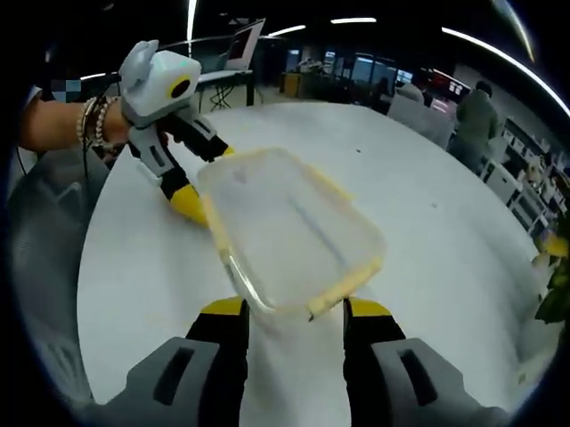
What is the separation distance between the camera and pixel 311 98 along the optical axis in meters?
4.519

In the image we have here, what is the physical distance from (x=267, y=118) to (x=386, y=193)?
42.1 centimetres

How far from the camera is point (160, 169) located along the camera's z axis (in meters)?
0.141

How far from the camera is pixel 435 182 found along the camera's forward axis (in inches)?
14.15

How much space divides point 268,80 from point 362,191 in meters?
5.745

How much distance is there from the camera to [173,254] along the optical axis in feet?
0.587

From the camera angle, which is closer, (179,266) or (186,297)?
(186,297)

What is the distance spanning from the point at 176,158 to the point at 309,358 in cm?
40.2

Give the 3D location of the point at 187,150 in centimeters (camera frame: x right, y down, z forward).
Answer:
(-23.3, -14.5, 35.2)

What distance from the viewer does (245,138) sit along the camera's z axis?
1.316ft

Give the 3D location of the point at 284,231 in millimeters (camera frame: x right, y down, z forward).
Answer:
(-9, 16, 199)

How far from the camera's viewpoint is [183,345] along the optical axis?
0.052 meters

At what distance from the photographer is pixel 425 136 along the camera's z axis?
2.996ft

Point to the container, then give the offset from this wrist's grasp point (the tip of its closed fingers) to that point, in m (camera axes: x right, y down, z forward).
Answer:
(289, 231), offset (-0.014, -0.039, 0.072)

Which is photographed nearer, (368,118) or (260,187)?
(260,187)

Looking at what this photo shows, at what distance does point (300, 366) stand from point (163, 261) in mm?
176

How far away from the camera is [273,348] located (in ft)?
0.421

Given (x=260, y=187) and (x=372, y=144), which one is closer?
(x=260, y=187)
